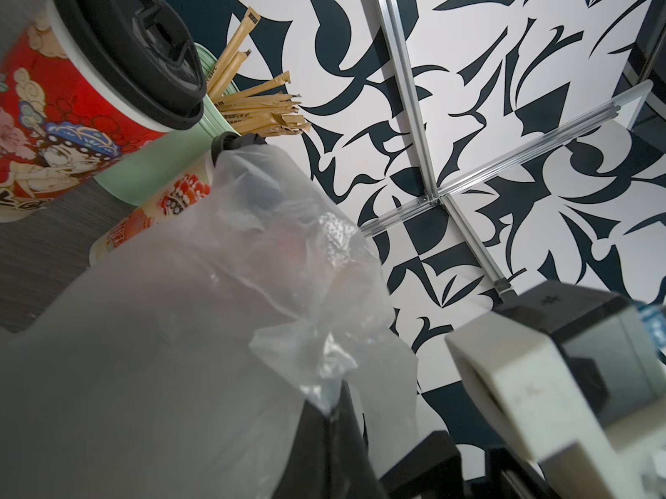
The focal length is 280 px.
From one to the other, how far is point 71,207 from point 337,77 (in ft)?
1.652

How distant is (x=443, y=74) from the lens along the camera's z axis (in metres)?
0.612

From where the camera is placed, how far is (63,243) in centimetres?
23.4

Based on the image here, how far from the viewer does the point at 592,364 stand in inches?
2.95

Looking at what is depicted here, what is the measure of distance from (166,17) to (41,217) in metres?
0.187

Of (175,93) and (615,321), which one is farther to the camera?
(175,93)

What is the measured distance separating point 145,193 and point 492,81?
29.38 inches

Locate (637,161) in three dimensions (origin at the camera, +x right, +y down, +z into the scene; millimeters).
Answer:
(759, -206, 720)

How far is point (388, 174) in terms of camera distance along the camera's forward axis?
81.1 cm

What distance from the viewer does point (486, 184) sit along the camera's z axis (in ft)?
2.836

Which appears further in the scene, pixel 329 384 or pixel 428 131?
pixel 428 131

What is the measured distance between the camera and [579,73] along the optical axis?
69.7 cm

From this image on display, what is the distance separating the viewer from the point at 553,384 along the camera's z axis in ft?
0.254

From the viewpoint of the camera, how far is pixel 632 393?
0.076 meters

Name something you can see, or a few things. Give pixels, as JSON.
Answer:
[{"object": "bag", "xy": [152, 346]}]

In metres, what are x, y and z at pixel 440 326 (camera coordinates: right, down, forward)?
(0.282, 0.189, 0.756)

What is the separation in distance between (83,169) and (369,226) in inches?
32.37

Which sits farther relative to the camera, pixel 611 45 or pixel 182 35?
pixel 611 45
